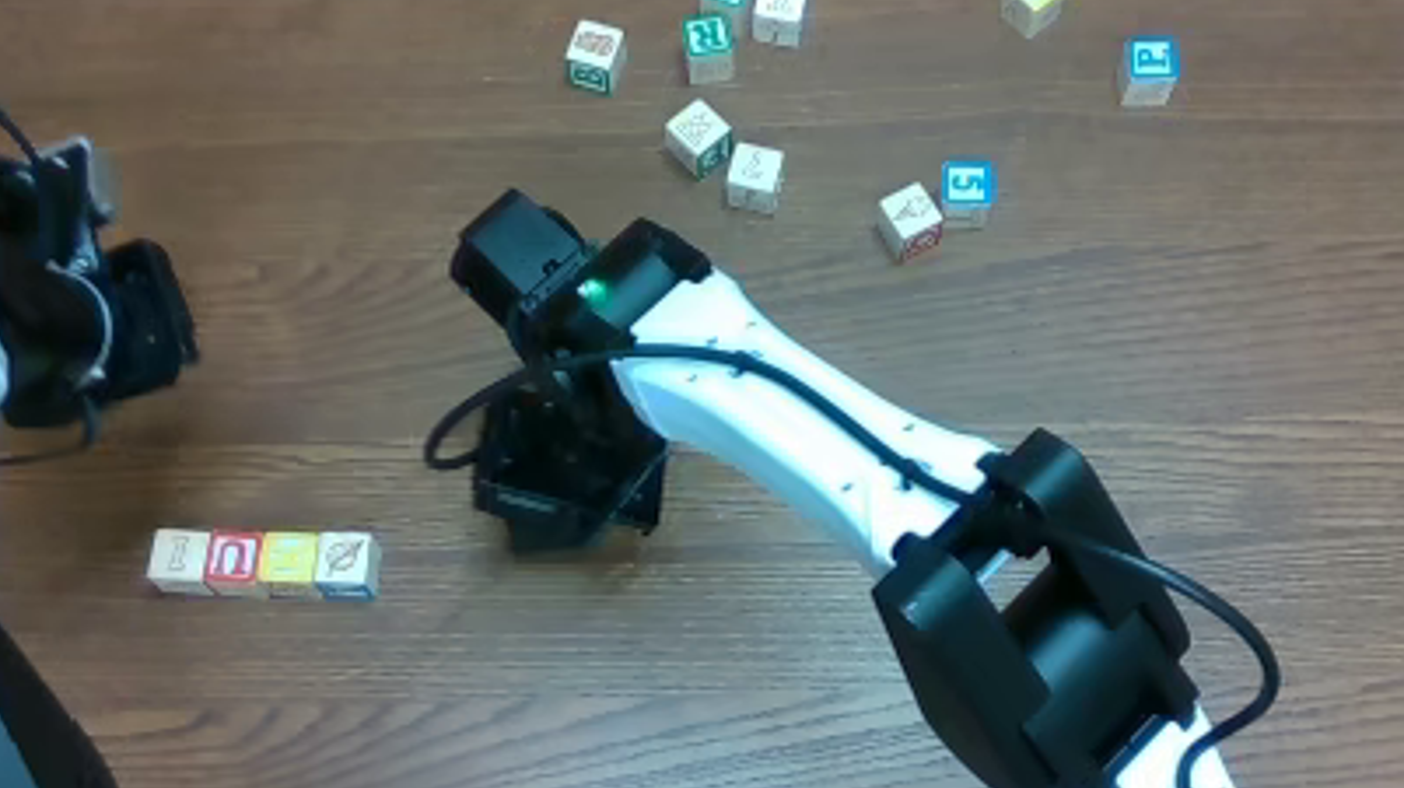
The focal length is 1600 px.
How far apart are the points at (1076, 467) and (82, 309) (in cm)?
46.1
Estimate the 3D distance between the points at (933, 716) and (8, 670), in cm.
33.0
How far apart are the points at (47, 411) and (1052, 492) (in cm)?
50.4
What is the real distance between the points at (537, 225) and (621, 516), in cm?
16.7
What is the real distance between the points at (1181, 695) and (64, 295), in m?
0.52
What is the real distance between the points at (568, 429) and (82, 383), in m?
0.23
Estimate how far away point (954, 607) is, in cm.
55.6
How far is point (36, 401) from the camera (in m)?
0.79
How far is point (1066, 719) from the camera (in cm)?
59.0
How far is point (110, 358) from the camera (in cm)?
76.5
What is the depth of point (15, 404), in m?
0.79
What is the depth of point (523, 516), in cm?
84.3
